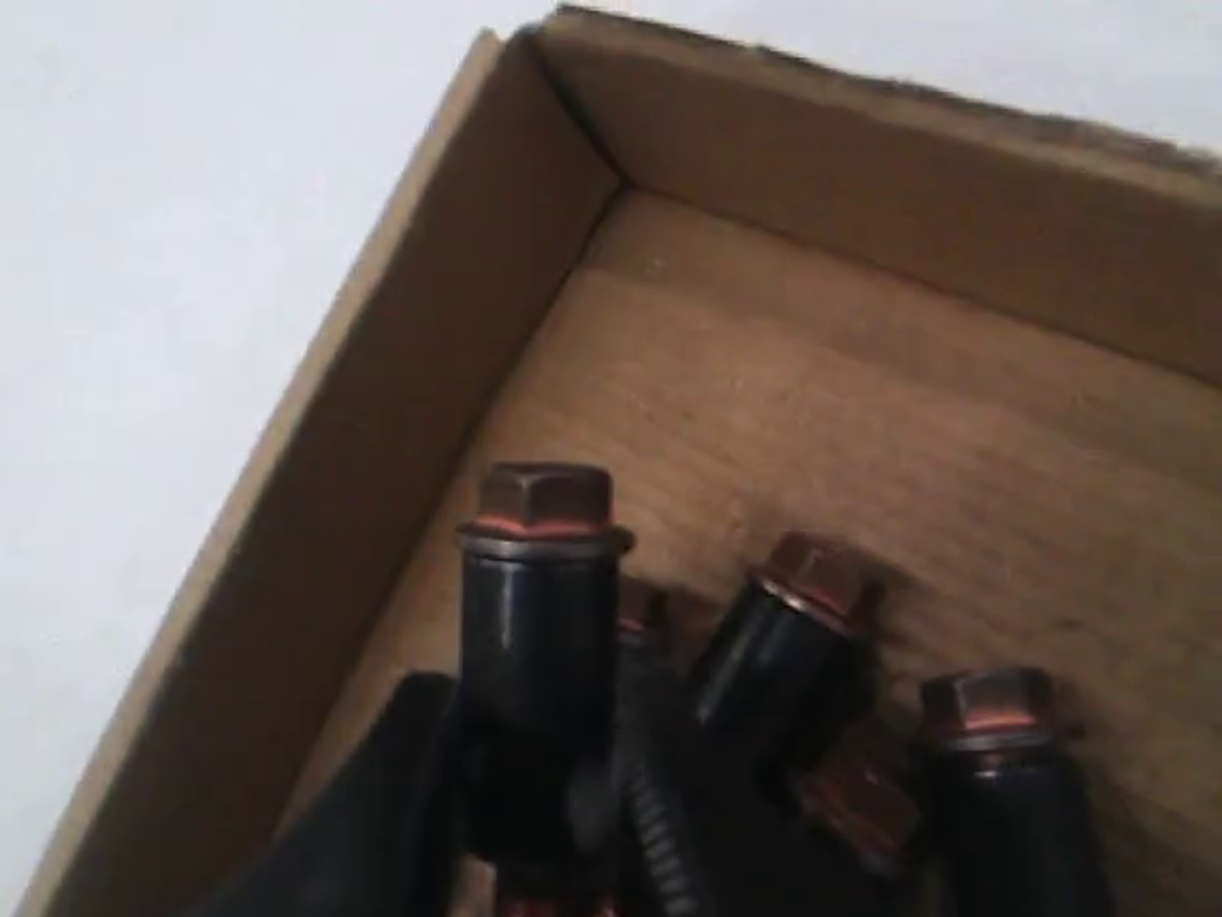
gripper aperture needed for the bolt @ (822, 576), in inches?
0.6 inches
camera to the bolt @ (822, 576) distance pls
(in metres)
0.148 metres
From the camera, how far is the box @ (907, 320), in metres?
0.158 metres
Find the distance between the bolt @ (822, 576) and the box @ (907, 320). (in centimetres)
4.2 centimetres
